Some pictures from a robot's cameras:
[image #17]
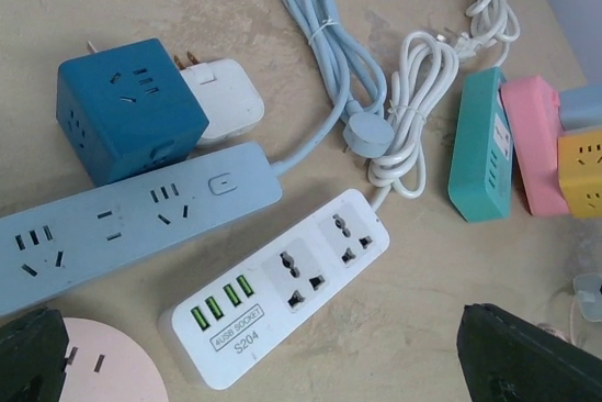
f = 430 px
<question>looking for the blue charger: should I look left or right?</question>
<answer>left</answer>
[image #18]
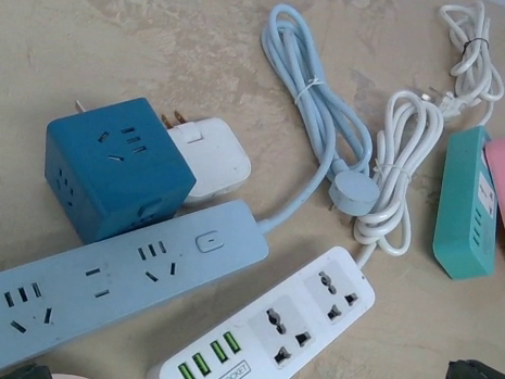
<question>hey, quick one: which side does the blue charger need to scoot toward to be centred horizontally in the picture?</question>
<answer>right</answer>
